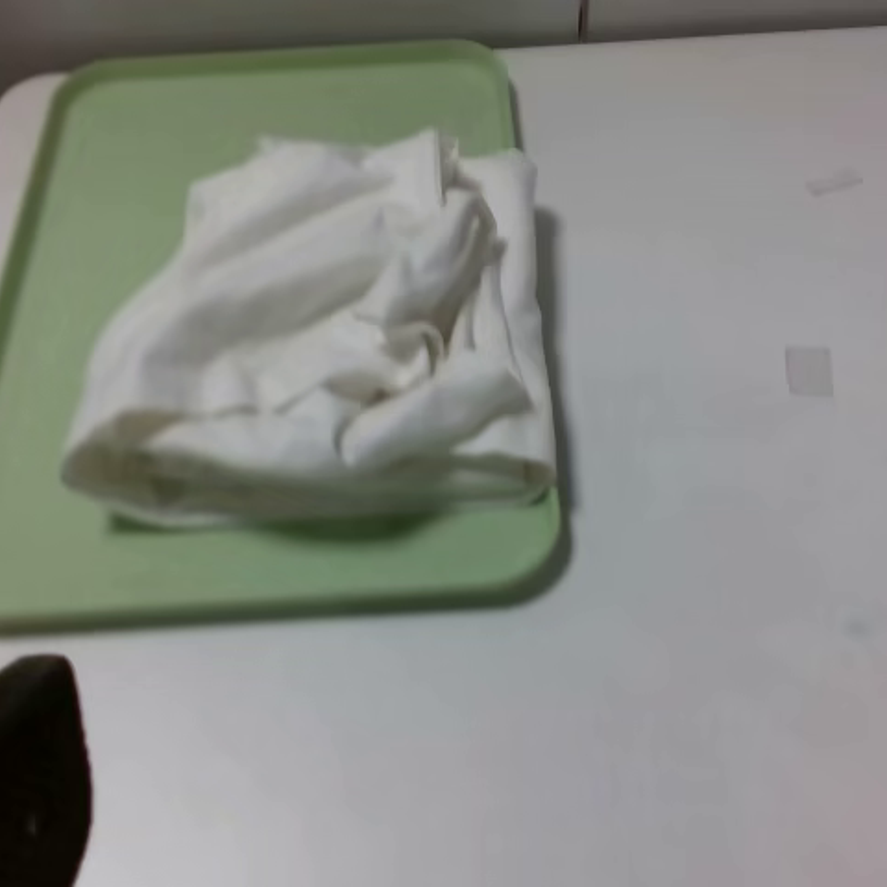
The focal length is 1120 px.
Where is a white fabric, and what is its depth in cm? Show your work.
Position in the image: (331, 352)
Edges: (98, 341), (539, 310)
Size in pixels = √((539 − 98)² + (341 − 310)²) = 442 px
Real size ≈ 18.8 cm
Distance = focal length × real size / size in pixels = 1120 × 18.8 / 442 = 47.6 cm
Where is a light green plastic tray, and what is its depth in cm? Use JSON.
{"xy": [24, 555], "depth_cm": 47.6}
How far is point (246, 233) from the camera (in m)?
0.494
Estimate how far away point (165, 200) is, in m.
0.613
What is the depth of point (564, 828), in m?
0.396
